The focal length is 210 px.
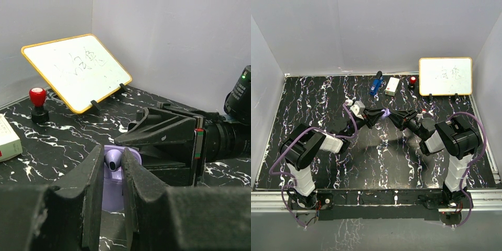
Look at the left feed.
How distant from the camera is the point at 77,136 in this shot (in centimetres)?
44.9

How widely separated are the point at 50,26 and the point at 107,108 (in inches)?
11.74

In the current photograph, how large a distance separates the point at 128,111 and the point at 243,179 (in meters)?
0.310

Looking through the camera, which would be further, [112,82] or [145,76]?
[145,76]

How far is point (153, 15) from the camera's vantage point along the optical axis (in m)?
0.620

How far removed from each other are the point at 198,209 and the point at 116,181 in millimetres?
132

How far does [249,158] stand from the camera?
0.463 m

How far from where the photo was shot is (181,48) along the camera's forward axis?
62.5 cm

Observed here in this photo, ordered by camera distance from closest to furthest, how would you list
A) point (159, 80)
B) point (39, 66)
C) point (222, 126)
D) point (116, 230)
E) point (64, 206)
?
point (64, 206) → point (222, 126) → point (116, 230) → point (39, 66) → point (159, 80)

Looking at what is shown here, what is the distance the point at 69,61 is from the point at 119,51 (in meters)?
0.239

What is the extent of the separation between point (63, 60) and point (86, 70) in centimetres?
7.0

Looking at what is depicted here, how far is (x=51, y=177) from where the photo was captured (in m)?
0.348

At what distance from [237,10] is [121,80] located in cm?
34.9

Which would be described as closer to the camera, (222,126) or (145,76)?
(222,126)

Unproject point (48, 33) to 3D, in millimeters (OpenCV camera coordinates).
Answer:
(-227, -270, 589)

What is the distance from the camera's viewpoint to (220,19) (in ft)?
1.793

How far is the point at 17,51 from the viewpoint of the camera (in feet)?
1.717

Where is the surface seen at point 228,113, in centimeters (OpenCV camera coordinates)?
(12.9, -1.5, 26.4)

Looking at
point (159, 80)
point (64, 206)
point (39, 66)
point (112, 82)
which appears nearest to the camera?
point (64, 206)

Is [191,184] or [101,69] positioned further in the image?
[101,69]

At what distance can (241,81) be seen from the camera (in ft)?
0.783

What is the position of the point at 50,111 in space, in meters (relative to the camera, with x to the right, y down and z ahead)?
(-0.194, -0.037, 0.518)

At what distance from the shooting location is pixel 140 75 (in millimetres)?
727
